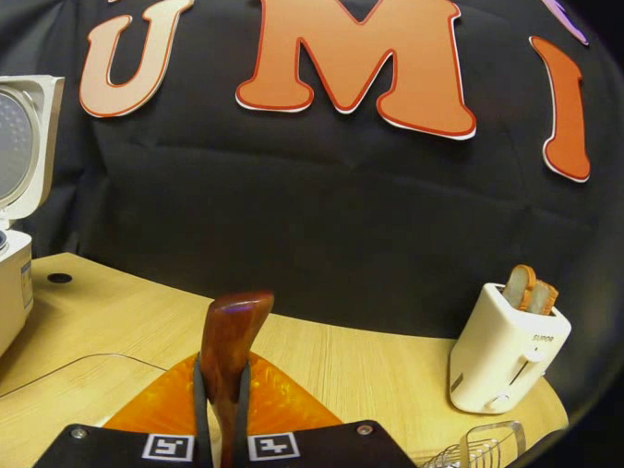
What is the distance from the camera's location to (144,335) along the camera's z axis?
0.37 meters

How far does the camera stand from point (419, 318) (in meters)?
0.51

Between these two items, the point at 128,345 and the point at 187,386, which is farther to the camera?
the point at 128,345

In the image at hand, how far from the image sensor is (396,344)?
49.8 centimetres

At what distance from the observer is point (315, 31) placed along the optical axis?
370 millimetres

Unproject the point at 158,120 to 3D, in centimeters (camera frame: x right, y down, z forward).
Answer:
(-25.9, -23.3, 43.6)

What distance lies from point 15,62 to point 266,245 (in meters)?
0.94

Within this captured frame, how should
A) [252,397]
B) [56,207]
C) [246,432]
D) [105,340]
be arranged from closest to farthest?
[246,432] → [252,397] → [105,340] → [56,207]

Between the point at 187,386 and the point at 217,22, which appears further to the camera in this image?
the point at 217,22

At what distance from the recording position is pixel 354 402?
0.33 metres

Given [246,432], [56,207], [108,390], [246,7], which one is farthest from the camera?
[56,207]

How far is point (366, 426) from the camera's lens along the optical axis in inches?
2.98

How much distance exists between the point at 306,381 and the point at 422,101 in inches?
18.75

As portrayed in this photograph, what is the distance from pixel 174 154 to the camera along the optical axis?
1.489ft

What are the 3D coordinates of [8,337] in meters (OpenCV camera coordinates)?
(-0.344, 0.156, 0.191)

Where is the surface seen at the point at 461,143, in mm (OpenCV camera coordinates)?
(245, -148, 402)

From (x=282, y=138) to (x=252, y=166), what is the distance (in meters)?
0.07

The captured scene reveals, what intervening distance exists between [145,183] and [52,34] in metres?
0.64

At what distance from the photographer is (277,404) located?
0.310ft

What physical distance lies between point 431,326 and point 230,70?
62.4 cm

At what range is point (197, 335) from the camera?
417 millimetres

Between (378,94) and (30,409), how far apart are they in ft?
2.15
